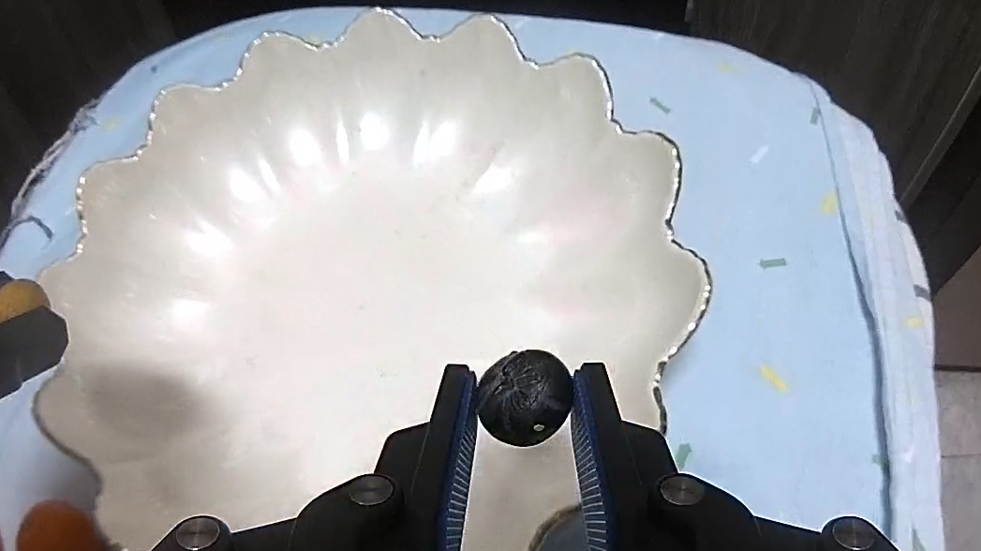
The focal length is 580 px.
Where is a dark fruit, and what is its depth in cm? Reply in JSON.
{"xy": [527, 389], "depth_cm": 11.9}
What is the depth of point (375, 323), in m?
0.250
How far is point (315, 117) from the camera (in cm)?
29.3
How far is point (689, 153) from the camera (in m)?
0.310
